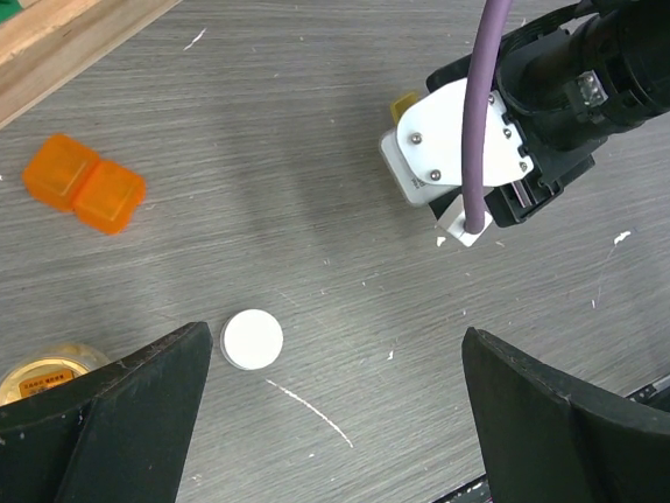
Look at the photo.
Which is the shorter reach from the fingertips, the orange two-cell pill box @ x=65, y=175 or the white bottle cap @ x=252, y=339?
white bottle cap

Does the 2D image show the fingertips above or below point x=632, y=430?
above

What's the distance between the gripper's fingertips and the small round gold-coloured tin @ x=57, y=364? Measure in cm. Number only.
11.7

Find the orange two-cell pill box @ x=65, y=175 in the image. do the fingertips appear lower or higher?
lower

